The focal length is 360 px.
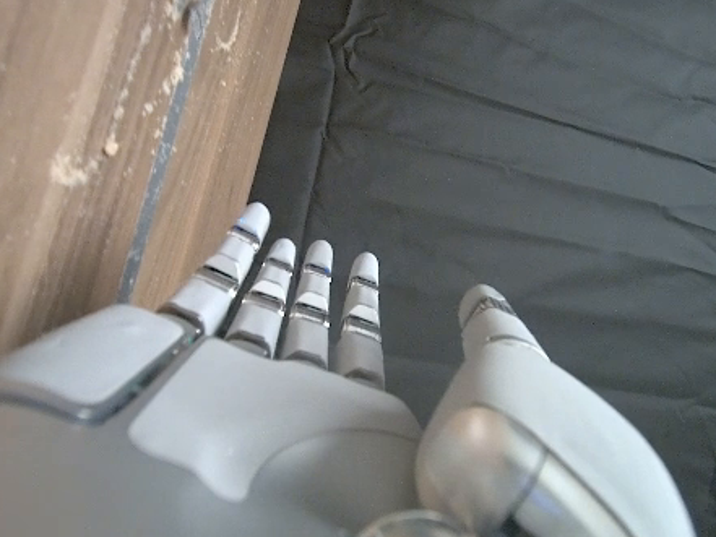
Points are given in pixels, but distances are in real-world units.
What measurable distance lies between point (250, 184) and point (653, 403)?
0.708 metres

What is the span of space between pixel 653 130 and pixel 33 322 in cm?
79.6

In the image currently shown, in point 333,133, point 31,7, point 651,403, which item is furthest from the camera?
point 651,403

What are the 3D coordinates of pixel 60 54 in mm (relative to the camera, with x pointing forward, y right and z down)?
(138, -114, -76)

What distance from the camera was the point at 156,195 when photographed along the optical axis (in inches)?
9.35

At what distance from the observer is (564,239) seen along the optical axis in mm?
576

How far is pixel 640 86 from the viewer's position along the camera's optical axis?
1.961ft

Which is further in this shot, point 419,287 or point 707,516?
point 707,516

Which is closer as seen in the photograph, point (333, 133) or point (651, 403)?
point (333, 133)

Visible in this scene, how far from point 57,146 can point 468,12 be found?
23.66 inches

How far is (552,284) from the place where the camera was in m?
0.572

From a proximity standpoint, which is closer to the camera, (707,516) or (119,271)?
(119,271)

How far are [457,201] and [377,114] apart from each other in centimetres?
17.0

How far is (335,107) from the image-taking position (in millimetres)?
532

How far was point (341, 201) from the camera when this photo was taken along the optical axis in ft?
1.737

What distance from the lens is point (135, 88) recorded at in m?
0.189

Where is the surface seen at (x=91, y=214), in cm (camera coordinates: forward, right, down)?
(17.7, -13.3, -2.5)

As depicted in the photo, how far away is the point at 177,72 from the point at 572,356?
0.619 metres

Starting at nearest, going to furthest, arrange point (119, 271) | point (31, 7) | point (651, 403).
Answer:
1. point (31, 7)
2. point (119, 271)
3. point (651, 403)

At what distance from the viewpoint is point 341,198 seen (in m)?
0.530

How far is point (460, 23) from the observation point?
56.3 cm

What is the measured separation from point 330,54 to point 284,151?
15.0cm

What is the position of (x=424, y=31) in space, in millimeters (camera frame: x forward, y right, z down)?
(555, 100, -331)
